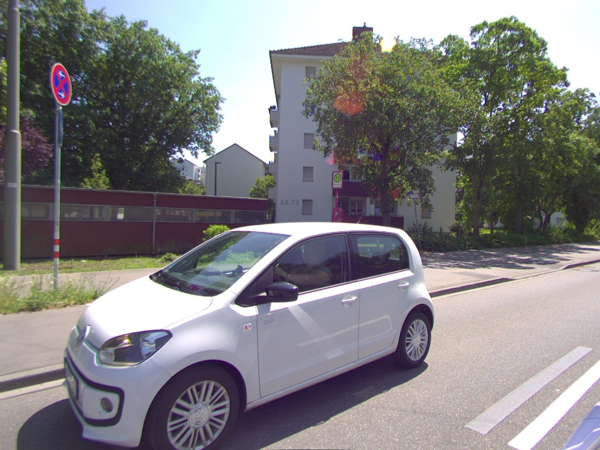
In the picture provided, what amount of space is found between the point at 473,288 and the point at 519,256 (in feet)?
29.3

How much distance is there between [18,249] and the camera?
440 inches

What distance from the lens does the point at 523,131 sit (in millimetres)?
22758

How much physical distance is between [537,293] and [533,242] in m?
18.8

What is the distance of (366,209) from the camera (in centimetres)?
3057

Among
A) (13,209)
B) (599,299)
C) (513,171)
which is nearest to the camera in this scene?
(599,299)

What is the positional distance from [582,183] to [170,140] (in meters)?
40.5

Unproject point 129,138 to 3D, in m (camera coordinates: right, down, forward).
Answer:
(-19.59, -9.59, 43.26)

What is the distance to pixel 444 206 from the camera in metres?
30.8

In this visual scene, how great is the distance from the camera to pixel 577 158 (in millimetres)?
25472

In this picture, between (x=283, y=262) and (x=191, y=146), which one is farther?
(x=191, y=146)

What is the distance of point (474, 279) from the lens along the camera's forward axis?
30.6 feet

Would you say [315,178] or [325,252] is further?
[315,178]

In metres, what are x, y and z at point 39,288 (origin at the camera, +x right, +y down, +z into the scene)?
(-4.68, 1.10, 6.83)

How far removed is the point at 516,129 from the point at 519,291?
51.5 feet

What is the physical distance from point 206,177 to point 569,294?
67.7 metres

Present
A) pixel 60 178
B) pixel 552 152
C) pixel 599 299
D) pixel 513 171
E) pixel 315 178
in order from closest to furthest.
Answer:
pixel 599 299
pixel 552 152
pixel 513 171
pixel 315 178
pixel 60 178

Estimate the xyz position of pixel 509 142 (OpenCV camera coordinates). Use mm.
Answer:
(12279, -4675, 21463)

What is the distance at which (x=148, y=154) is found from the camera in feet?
146

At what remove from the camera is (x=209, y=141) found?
169 ft

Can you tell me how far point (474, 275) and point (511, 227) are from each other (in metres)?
20.6

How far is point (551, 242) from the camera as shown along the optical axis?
1020 inches

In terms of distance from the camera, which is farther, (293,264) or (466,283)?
(466,283)
